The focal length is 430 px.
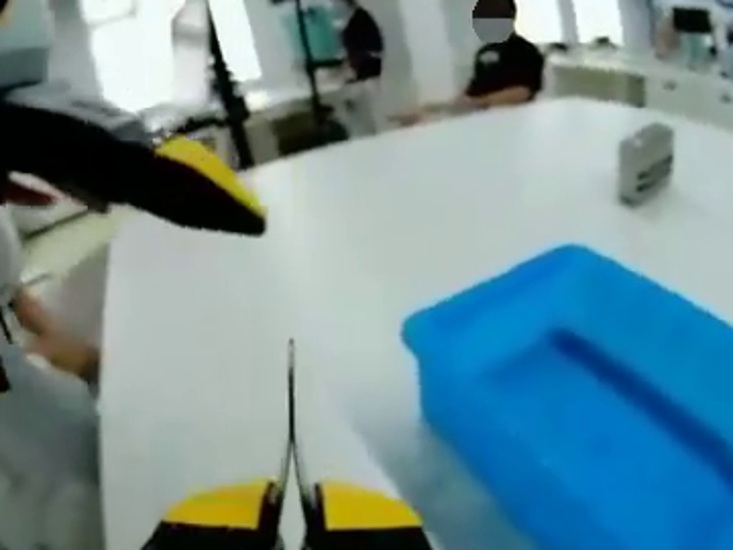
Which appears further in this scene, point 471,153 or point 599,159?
point 471,153

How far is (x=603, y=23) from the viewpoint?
4516 mm

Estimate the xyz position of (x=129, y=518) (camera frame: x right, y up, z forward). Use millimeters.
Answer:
(-105, -116, 156)

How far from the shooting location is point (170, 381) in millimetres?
246

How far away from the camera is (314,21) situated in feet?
5.22

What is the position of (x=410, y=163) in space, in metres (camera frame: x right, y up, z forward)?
(0.064, 0.153, 0.587)

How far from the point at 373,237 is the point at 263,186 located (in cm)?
27.4

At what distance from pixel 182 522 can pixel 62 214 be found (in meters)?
4.26

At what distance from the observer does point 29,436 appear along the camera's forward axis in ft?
0.55

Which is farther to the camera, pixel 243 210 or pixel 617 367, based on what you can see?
pixel 617 367

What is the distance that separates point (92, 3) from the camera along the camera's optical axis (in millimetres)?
2671

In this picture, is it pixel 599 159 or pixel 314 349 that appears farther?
pixel 599 159

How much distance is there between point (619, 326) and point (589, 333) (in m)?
0.02

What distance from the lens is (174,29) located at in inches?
31.48

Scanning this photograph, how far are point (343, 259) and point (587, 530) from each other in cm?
28.8

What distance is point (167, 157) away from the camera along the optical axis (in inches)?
5.27

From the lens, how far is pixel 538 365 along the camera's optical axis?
0.719ft

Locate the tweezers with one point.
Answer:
[292, 406]
